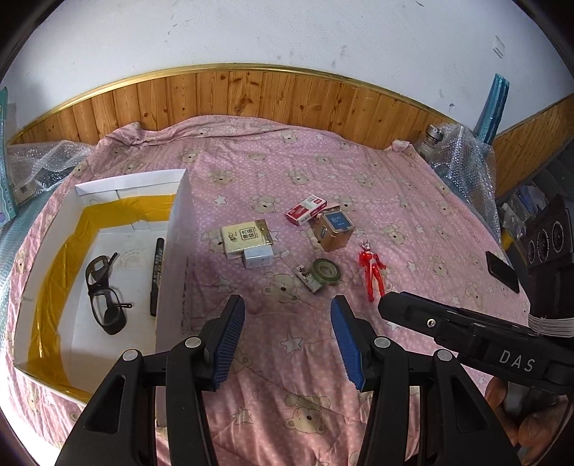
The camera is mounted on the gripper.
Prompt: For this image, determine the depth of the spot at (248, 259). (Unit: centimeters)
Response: approx. 31.8 cm

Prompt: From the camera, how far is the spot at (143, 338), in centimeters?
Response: approx. 23.2 cm

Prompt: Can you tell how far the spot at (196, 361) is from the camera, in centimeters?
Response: approx. 7.0 cm

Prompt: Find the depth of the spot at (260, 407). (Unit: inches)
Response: approx. 8.0 in

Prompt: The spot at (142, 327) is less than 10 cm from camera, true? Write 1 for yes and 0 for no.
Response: 0

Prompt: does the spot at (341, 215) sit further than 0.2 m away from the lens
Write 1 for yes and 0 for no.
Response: 1

